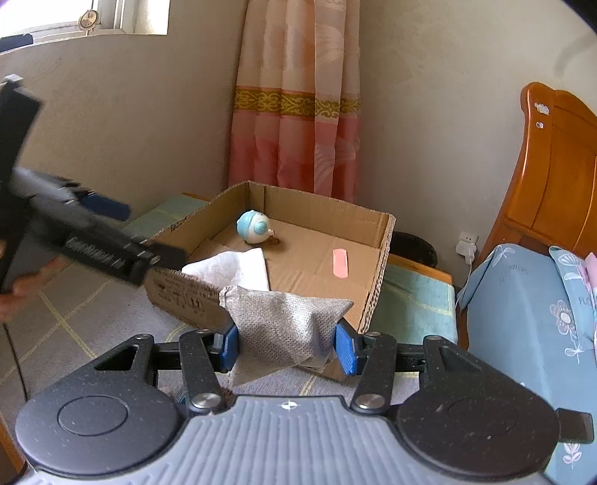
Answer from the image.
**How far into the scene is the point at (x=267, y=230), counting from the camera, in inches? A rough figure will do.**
From the lens, the point at (x=267, y=230) is about 15 in away.

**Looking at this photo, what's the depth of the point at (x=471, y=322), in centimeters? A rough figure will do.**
Measured from the camera, the point at (x=471, y=322) is 80 cm away.

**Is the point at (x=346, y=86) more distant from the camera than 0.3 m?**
yes

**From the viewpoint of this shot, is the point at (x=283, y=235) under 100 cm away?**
yes

